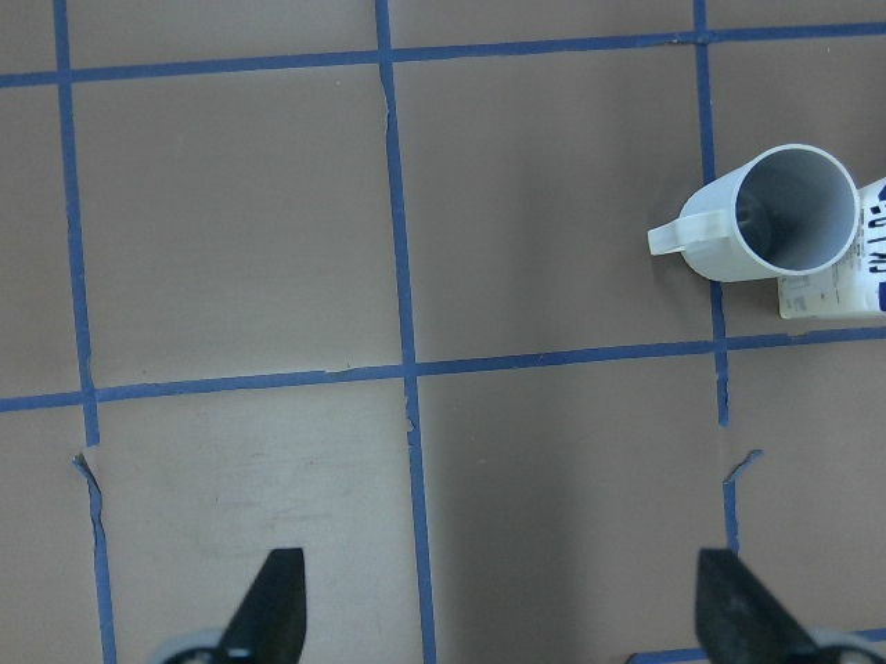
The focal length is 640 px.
**how far to strafe and how far to raise or lower to aim at the cup at 780,217**
right by 9.2 inches, up by 4.3 inches

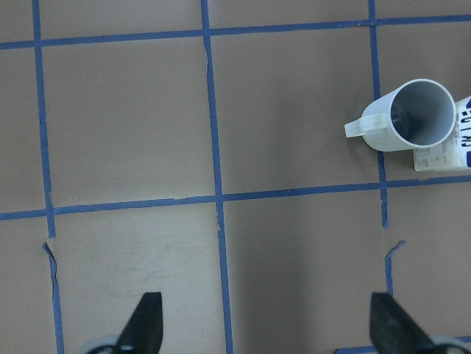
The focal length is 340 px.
**how far to strafe and how far to raise or lower to aim at the cup at 413,117**
right by 9.3 inches, up by 4.3 inches

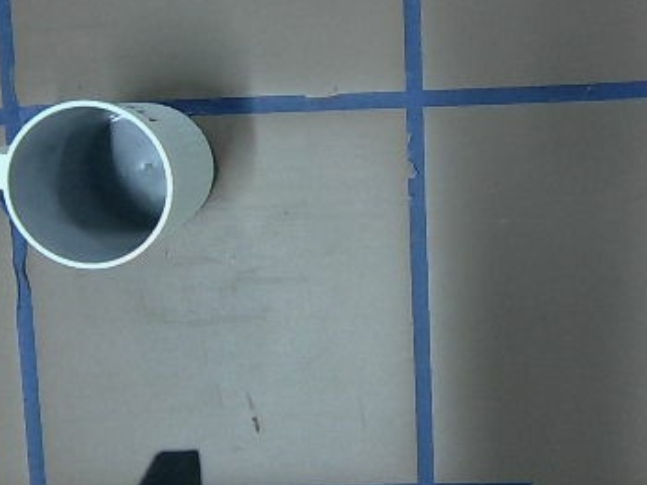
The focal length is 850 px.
**how far to strafe and how far to raise or lower to aim at the cup**
left by 7.4 inches, up by 0.6 inches

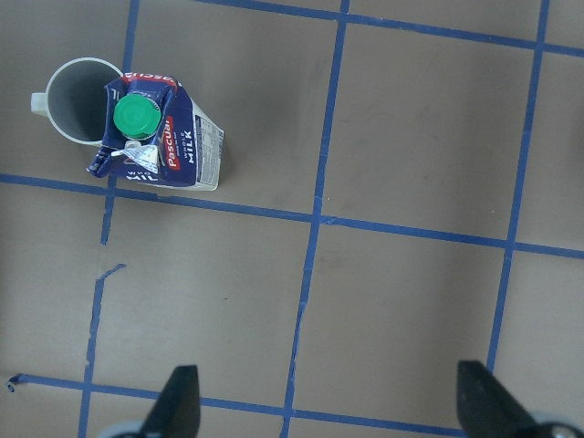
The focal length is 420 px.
**how far to strafe and how far to raise or lower to aim at the cup at 74,100**
left by 9.6 inches, up by 6.1 inches

